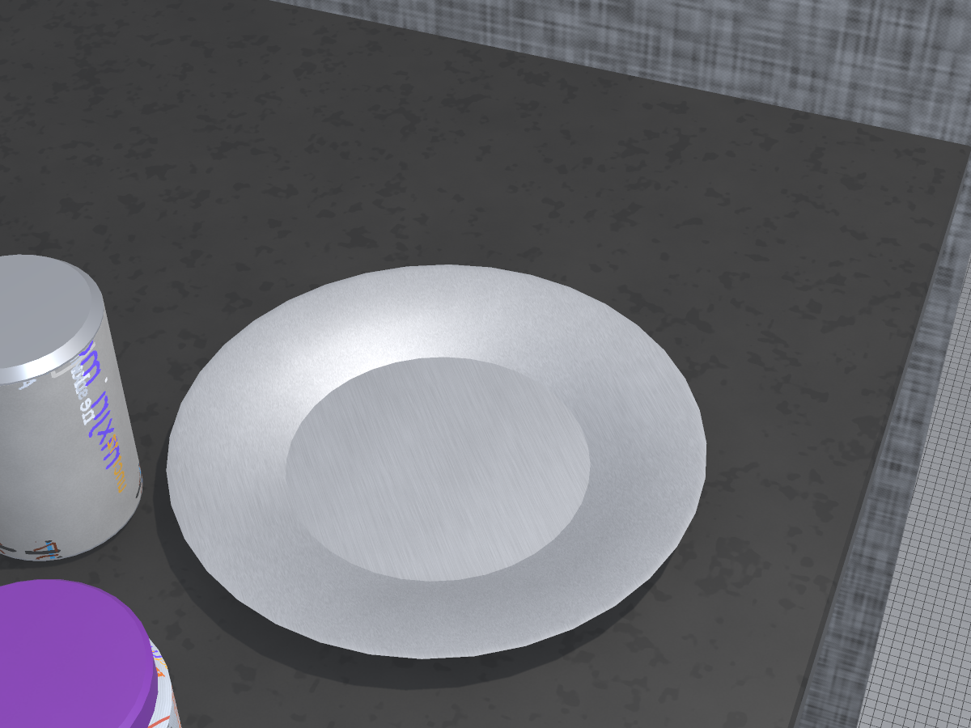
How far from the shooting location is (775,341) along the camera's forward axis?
80.7 centimetres

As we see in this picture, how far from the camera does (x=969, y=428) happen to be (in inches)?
68.95

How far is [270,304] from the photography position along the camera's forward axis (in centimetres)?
83.0

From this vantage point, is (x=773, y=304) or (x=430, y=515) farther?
(x=773, y=304)

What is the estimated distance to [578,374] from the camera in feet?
2.559

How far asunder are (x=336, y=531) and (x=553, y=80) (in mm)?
346

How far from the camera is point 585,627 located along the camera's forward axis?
688 millimetres

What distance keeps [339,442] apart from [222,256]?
0.148 meters

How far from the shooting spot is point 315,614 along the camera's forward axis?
0.675m

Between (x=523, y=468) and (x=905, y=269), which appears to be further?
(x=905, y=269)

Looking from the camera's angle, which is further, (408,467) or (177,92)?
(177,92)

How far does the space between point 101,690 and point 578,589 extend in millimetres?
211

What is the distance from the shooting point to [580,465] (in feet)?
2.448

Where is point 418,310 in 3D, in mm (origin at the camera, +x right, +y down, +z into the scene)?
(-31, -25, 808)

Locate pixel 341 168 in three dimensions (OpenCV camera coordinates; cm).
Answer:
(-7.5, -10.3, 90.6)

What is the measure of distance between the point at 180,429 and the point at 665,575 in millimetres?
217

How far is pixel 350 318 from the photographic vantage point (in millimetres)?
803
